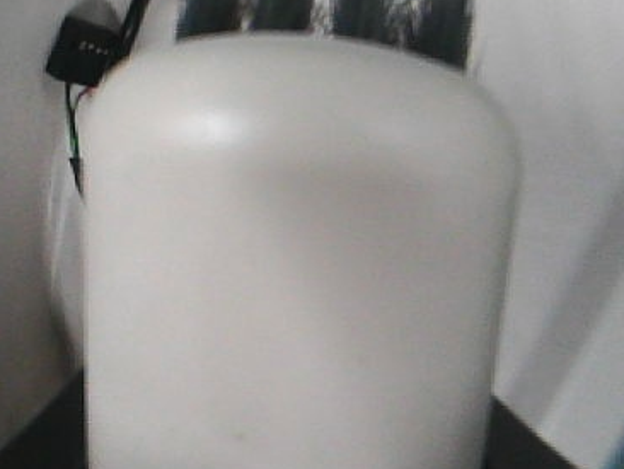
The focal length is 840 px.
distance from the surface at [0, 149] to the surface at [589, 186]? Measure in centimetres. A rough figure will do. around 14 cm
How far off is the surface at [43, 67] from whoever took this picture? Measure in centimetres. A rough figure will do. around 23 cm
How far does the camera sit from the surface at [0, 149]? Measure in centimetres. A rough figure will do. around 21 cm
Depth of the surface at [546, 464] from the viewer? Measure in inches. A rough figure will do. around 4 in
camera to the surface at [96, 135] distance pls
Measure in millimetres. around 83 mm
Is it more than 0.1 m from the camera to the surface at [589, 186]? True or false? true
